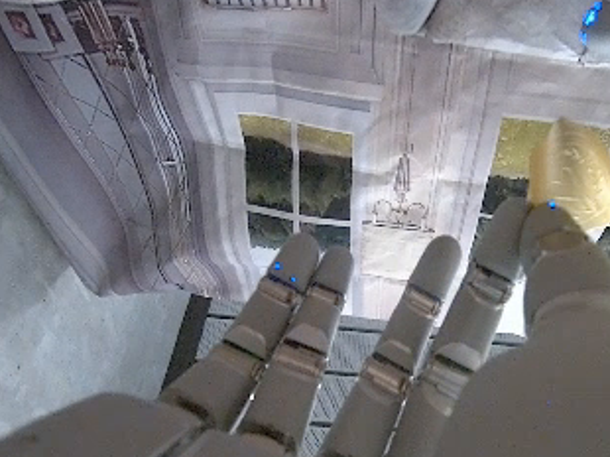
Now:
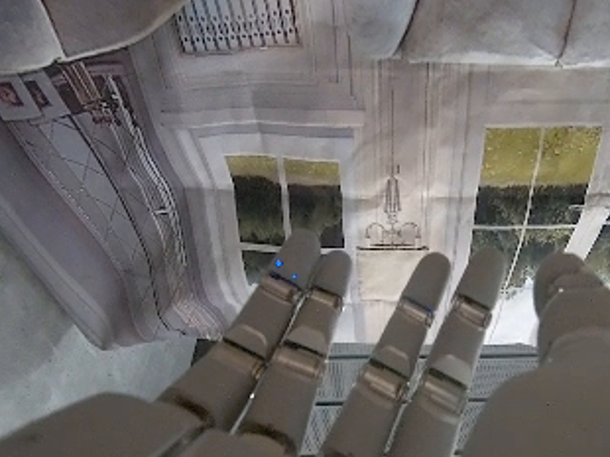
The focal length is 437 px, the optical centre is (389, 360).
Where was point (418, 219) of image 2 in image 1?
[426, 200]
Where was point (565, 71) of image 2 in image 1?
[586, 70]
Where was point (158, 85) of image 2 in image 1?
[176, 34]
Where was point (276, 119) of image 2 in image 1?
[293, 83]
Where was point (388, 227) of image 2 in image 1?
[396, 205]
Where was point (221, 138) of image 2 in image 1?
[236, 96]
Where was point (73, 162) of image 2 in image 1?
[83, 102]
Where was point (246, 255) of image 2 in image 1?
[252, 217]
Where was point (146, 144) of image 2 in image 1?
[159, 93]
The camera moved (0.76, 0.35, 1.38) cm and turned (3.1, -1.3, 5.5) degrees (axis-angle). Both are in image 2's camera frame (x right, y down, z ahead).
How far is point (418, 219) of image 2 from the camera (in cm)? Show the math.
In image 1: (426, 200)
Lens distortion: small, but non-square pixels can throw off triangulation
Estimated depth ≈ 63.6 cm
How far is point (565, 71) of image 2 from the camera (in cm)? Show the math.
In image 1: (586, 70)
Lens distortion: small, but non-square pixels can throw off triangulation
Estimated depth ≈ 52.8 cm
